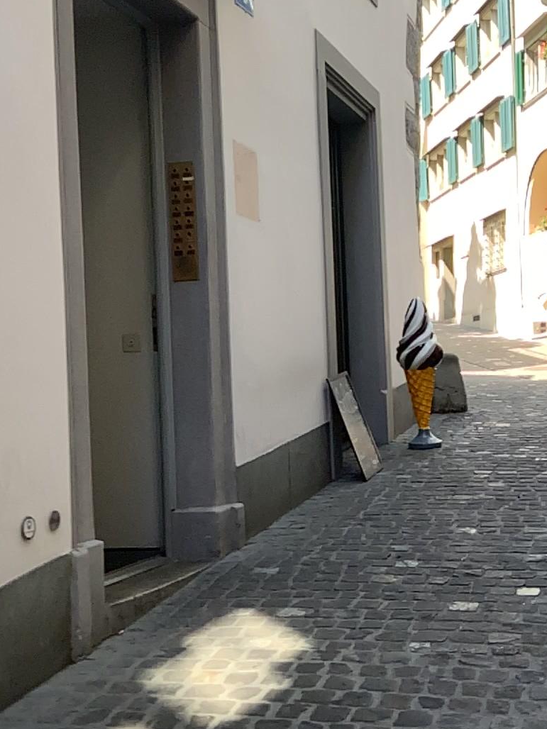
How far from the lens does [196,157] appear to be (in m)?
4.91

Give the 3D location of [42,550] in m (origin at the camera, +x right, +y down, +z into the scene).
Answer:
(-0.70, 0.56, 3.48)

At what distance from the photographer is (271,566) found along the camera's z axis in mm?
4523

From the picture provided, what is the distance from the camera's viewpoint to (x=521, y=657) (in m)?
3.30

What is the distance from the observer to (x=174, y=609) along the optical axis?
4.05 meters

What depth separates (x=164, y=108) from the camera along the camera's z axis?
4.99 meters

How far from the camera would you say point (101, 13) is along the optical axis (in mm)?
4667

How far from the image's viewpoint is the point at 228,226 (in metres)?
5.00

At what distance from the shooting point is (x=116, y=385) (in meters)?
5.03

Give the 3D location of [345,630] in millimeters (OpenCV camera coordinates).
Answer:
(233, 859, 3650)

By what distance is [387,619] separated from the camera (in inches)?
147
